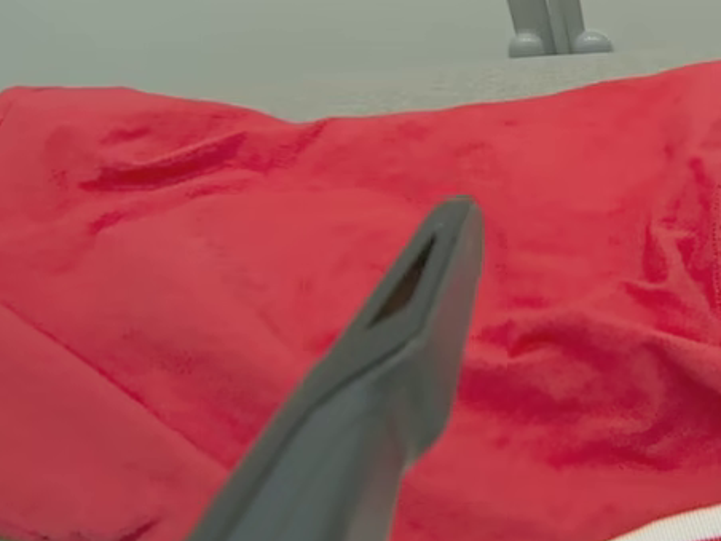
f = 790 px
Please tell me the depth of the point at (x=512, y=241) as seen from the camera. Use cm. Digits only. 30.4
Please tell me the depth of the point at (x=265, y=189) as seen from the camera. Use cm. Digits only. 40.3
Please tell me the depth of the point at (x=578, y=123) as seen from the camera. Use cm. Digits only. 34.1
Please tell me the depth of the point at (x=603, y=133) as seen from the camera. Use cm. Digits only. 33.2
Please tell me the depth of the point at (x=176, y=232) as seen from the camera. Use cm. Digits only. 37.3
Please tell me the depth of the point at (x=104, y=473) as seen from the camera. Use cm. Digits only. 28.8
